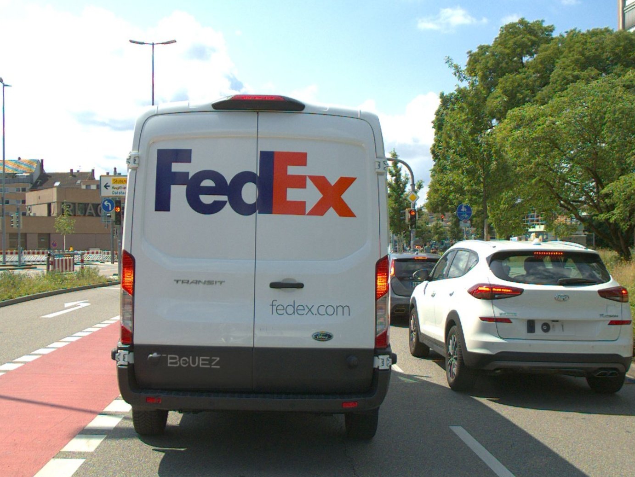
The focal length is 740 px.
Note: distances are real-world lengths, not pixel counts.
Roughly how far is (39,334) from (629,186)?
23.0 metres

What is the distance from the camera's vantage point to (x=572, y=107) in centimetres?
3189

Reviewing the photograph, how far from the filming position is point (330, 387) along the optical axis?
5.08 m

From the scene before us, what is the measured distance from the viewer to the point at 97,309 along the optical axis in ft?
57.9

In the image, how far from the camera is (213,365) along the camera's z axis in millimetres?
5040

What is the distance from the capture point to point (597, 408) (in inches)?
298

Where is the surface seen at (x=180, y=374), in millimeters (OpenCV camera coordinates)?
(-957, 904, 5129)

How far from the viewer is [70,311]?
55.6ft

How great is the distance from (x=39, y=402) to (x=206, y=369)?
3.00 m

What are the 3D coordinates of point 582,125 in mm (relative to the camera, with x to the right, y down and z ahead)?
(11087, -4524, 31813)

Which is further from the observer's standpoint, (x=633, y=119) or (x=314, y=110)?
(x=633, y=119)

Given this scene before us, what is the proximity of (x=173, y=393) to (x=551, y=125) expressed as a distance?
1107 inches

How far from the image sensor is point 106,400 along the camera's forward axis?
739 cm

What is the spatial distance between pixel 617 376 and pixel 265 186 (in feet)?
16.6

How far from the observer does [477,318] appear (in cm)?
791

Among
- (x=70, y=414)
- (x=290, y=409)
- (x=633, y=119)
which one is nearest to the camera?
(x=290, y=409)

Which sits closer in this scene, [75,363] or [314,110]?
[314,110]

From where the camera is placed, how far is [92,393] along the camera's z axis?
770cm

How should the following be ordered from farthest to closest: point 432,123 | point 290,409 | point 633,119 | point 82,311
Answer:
point 432,123 → point 633,119 → point 82,311 → point 290,409

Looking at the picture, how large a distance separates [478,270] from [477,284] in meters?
0.29

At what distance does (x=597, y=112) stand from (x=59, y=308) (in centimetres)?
2598

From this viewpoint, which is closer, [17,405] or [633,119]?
[17,405]

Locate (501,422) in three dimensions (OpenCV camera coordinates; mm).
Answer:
(1779, 1696, 7279)
